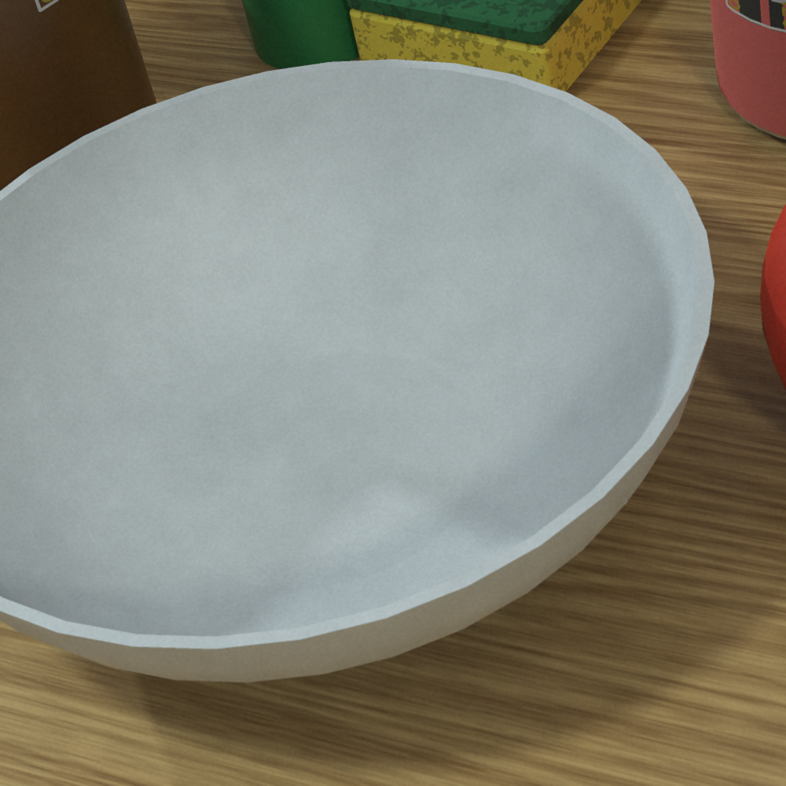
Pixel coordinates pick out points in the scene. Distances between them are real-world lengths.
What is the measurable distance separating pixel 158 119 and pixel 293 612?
0.460ft

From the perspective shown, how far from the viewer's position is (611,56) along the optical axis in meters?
0.602

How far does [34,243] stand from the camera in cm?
52.1

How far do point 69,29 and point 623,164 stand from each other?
5.98 inches

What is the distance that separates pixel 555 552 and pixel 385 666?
63 mm

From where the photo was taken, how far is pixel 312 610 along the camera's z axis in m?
0.463

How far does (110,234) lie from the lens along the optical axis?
0.532 metres

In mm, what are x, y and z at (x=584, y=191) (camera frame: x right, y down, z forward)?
(46, -48, 504)

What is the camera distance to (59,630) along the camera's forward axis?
40.7 cm

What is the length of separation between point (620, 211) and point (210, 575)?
12.8 cm

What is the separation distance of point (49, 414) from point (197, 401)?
1.45 inches

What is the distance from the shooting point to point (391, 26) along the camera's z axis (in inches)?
23.61

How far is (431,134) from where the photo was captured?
52.9 cm

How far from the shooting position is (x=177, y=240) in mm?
537

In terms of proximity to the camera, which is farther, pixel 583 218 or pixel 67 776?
pixel 583 218

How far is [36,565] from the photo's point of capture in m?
0.470

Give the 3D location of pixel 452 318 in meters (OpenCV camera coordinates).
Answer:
(0.015, -0.018, 0.523)

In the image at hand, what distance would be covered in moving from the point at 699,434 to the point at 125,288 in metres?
0.149

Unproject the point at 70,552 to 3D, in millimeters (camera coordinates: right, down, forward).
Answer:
(-73, 36, 480)

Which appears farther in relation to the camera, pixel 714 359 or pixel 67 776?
pixel 714 359
